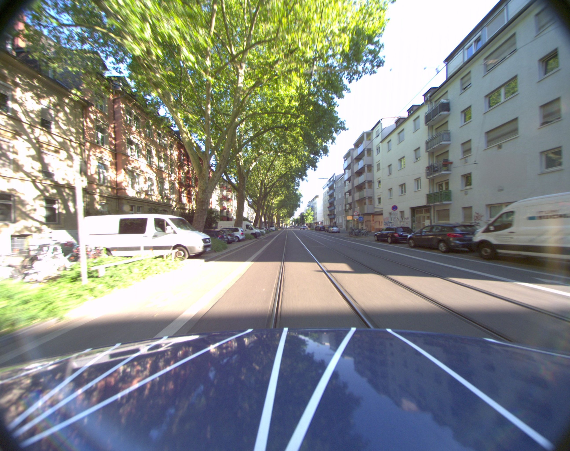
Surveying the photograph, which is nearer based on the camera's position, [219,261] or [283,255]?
[219,261]

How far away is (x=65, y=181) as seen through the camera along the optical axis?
15.5 m

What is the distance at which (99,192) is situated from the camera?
18236 mm

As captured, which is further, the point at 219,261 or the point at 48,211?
the point at 48,211

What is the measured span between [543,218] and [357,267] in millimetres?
6002

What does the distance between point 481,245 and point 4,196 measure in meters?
26.8

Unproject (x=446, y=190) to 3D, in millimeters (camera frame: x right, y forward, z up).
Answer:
(16157, 20183, 3704)

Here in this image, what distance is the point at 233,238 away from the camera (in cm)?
1913

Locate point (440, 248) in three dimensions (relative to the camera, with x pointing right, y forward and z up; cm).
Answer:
(856, 1108, -113)

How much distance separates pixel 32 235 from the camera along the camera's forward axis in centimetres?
1269

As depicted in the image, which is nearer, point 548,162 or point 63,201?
point 548,162

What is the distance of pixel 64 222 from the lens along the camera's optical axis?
50.3 feet

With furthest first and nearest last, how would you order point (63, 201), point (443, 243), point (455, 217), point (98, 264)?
point (455, 217) → point (63, 201) → point (443, 243) → point (98, 264)

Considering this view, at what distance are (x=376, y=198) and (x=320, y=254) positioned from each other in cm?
2660

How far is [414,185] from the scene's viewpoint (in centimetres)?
2329

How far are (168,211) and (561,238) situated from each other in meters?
32.9

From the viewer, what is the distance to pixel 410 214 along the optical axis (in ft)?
79.5

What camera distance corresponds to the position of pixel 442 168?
1834 centimetres

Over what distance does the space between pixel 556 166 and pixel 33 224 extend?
32309 millimetres

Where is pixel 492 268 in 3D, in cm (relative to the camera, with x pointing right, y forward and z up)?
(773, 749, -153)

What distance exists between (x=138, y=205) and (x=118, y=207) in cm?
218

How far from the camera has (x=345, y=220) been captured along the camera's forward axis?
53.7 meters

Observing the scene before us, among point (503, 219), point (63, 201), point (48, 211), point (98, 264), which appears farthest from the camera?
point (63, 201)
